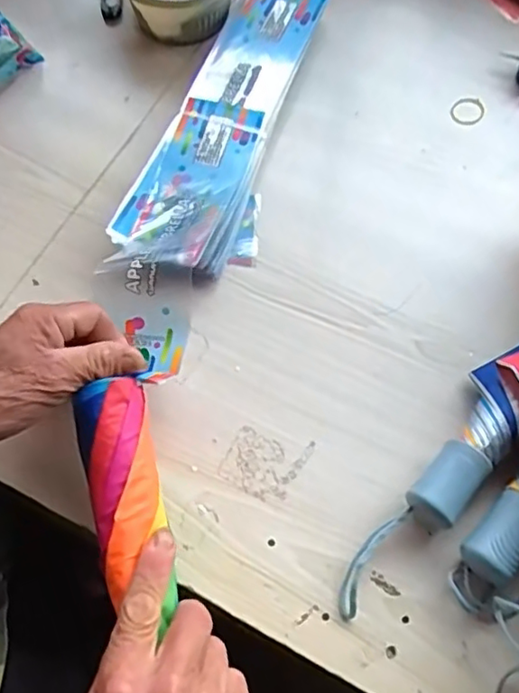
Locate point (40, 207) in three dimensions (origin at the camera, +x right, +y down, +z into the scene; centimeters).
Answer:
(-20.3, -12.8, 56.0)

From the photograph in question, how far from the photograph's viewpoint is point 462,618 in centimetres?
42.7

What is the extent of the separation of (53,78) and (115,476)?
1.406 feet

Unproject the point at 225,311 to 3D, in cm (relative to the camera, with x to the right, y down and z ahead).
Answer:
(-2.9, -2.9, 51.6)

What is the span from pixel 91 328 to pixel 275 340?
0.514 feet

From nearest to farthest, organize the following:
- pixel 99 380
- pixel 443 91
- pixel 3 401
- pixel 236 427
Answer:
pixel 3 401 → pixel 99 380 → pixel 236 427 → pixel 443 91

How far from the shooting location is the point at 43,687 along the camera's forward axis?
445 mm

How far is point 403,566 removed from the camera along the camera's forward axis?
1.441ft

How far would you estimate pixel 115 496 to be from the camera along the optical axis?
1.303 feet

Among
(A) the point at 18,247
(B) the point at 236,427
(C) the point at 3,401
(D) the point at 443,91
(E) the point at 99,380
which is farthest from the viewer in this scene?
(D) the point at 443,91

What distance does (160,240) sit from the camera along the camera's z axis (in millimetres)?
490

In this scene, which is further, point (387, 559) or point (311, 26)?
point (311, 26)

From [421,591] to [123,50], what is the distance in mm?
649

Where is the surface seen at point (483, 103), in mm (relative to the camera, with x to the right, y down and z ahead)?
(222, -242, 605)

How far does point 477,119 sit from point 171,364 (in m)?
0.40

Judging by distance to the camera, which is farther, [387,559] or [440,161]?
[440,161]

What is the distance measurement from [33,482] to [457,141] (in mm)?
494

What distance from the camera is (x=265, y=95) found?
58.1cm

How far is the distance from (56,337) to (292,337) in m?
0.20

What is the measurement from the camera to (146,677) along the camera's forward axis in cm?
34.0

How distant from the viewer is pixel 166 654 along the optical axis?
35.1 cm

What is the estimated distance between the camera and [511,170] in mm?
583

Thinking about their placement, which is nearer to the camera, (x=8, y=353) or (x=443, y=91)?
(x=8, y=353)
